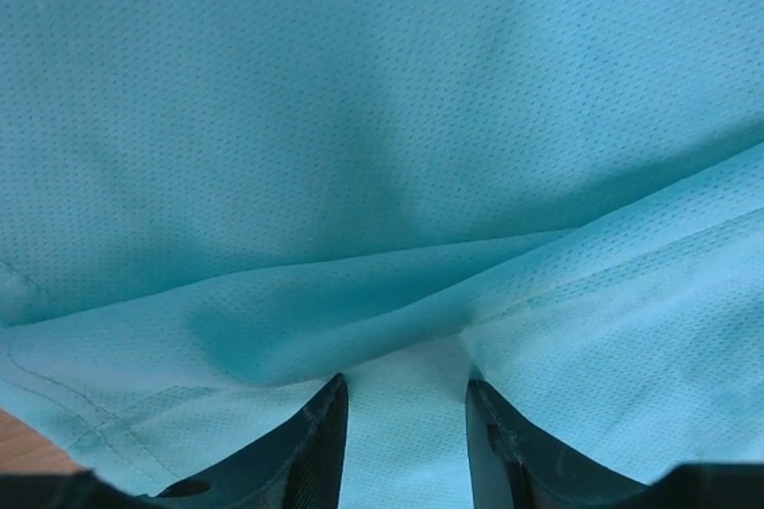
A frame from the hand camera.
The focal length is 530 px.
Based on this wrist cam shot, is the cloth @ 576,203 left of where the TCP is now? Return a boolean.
False
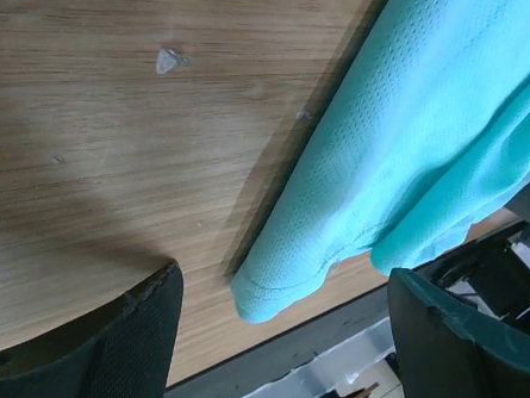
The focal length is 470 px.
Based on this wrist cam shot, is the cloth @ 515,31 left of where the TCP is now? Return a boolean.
False
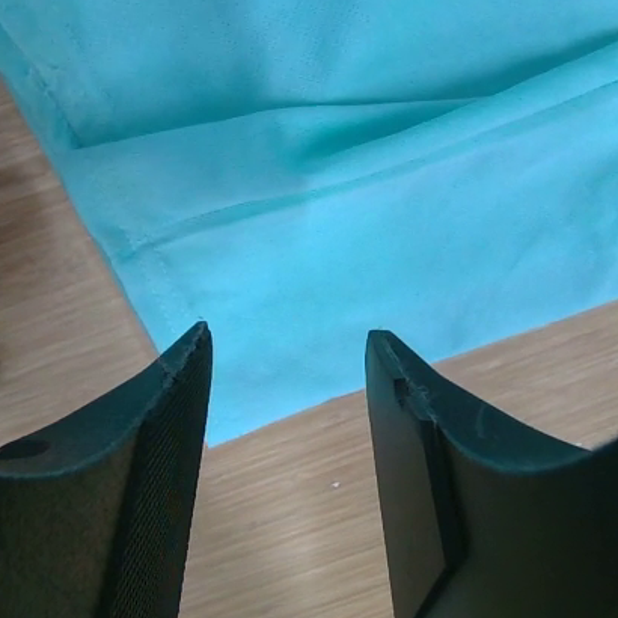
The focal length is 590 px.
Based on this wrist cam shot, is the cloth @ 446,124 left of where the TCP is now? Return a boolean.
False
